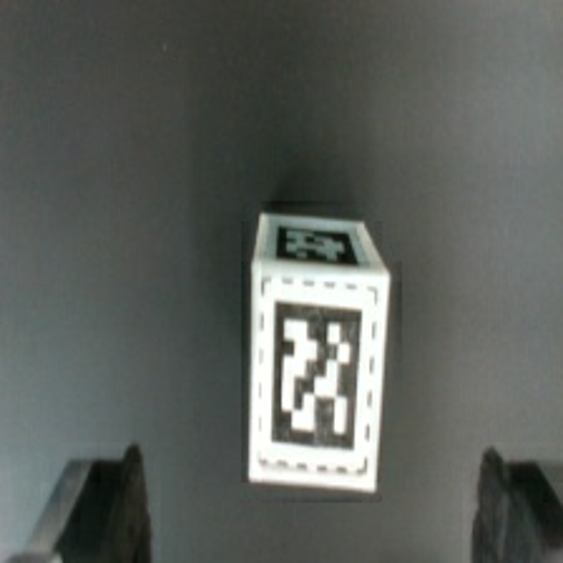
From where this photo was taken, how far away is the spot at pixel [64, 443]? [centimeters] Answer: 12.7
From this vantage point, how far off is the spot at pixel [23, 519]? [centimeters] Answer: 13.1
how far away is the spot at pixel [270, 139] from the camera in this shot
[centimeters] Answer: 11.3
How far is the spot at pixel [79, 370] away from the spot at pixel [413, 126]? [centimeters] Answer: 10.9
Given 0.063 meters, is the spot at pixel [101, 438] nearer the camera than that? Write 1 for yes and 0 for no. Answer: 0
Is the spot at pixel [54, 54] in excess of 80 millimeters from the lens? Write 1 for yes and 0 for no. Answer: 1
